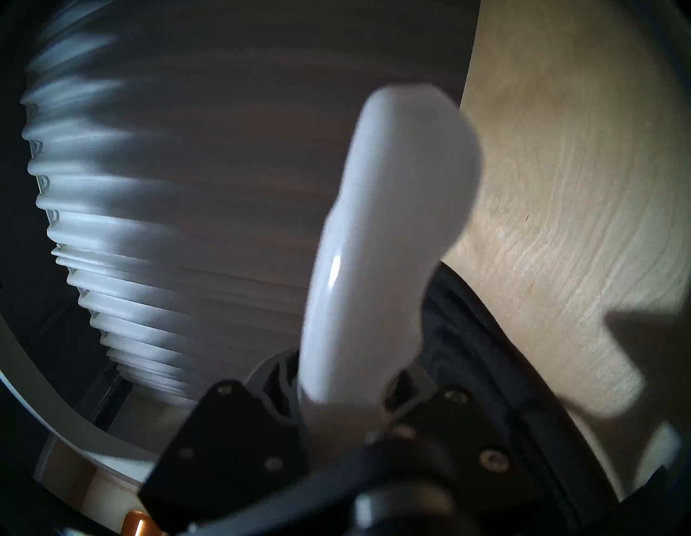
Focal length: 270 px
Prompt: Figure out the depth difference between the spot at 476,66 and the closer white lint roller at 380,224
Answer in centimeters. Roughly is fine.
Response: Something like 22 cm.

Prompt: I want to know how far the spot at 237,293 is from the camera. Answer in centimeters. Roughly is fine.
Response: 139 cm from the camera.

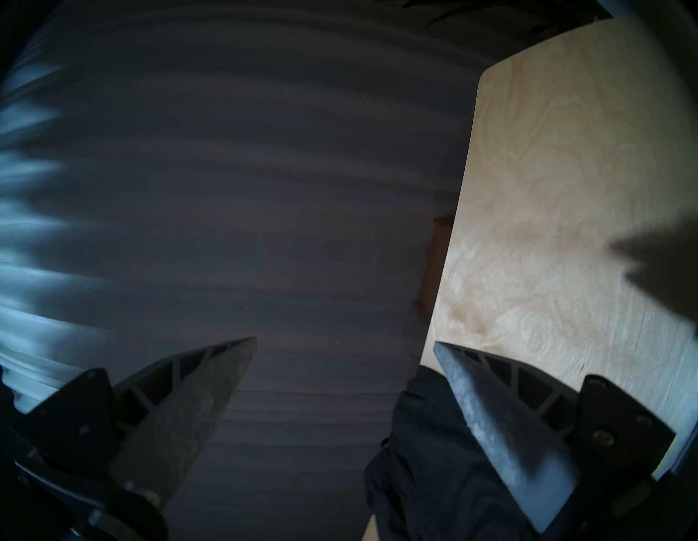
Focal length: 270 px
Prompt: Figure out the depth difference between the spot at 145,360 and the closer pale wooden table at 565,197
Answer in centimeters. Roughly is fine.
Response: Something like 82 cm.

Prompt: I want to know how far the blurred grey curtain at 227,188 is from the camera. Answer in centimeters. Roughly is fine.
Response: 87 cm from the camera.

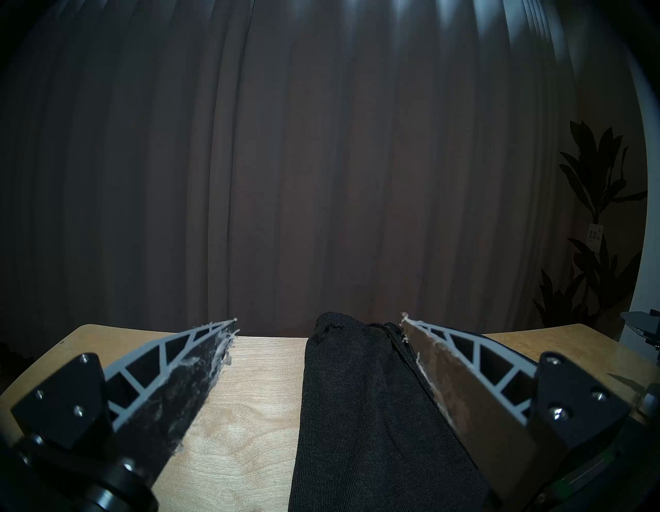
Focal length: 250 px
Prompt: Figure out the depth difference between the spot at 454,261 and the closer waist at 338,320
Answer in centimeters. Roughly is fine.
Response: Something like 70 cm.

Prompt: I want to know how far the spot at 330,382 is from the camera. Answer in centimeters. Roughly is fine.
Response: 31 cm from the camera.

